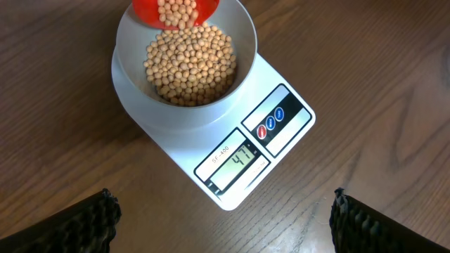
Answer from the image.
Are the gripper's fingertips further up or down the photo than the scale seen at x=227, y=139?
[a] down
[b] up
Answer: [a]
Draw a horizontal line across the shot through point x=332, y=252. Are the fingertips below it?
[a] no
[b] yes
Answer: [a]
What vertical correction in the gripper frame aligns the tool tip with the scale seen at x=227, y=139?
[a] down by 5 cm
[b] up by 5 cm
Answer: [a]
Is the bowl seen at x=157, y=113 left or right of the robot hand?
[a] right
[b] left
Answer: [b]
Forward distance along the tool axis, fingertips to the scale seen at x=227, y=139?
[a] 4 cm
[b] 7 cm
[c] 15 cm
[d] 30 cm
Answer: [c]
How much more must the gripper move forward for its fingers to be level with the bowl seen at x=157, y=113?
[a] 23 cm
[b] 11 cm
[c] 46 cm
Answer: [b]
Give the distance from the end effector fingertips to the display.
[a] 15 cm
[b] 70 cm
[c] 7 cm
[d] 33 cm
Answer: [a]
